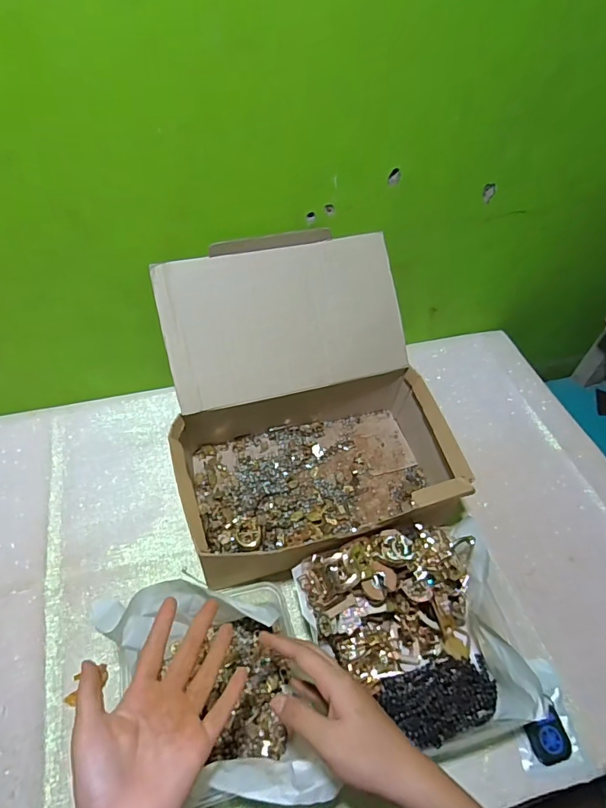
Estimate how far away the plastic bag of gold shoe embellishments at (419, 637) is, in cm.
48.7
